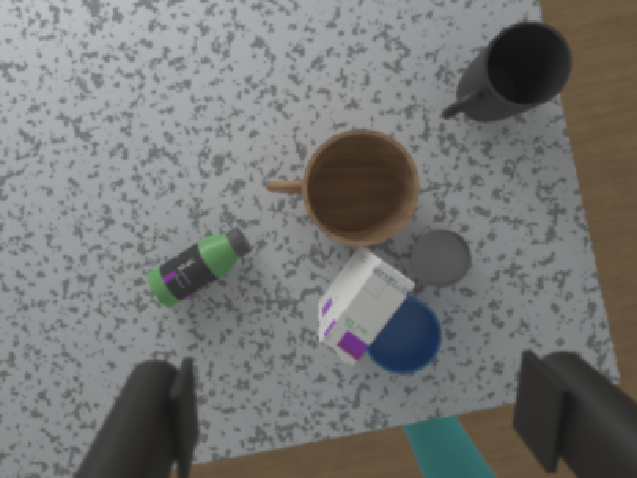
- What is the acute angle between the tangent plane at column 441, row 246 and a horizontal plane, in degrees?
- 0 deg
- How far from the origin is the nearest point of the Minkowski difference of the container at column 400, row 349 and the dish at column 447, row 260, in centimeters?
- 2 cm
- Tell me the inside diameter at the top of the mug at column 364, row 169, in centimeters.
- 9 cm
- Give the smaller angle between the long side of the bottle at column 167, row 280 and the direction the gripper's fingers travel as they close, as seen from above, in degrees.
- 30 deg
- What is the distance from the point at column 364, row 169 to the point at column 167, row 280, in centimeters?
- 23 cm
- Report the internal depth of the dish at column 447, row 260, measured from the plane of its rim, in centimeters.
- 1 cm
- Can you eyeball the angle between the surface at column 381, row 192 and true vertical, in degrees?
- 90 deg
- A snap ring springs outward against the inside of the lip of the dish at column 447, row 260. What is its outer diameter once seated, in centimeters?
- 6 cm
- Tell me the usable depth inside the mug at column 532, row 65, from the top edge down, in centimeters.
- 9 cm
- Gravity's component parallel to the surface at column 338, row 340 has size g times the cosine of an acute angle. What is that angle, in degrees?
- 90 deg
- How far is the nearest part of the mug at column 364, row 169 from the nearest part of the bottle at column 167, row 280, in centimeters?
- 5 cm
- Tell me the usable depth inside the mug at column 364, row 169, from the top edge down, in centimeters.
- 10 cm
